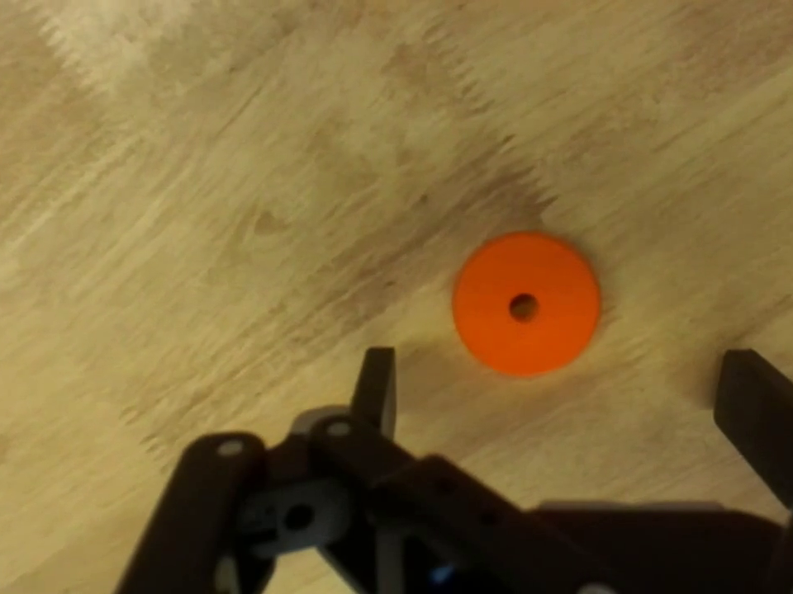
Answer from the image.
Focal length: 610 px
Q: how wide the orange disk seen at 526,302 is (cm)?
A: 3.7 centimetres.
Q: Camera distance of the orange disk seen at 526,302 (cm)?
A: 15.8 centimetres.
